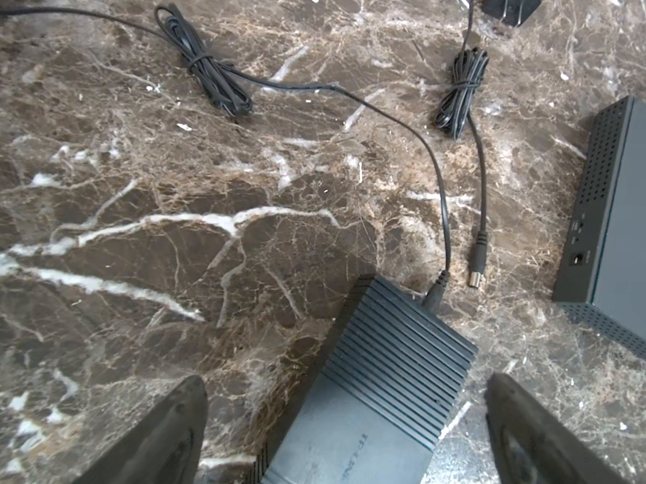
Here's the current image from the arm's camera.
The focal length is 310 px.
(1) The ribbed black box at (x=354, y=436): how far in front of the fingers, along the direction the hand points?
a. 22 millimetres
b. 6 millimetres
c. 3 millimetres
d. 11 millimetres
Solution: a. 22 millimetres
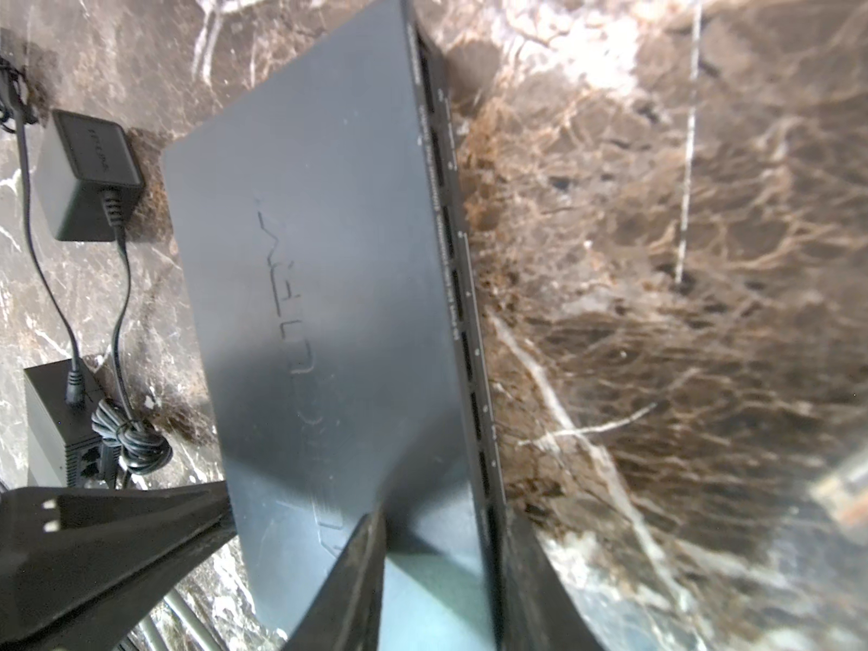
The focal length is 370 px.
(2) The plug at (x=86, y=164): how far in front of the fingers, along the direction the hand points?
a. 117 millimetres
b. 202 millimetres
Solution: a. 117 millimetres
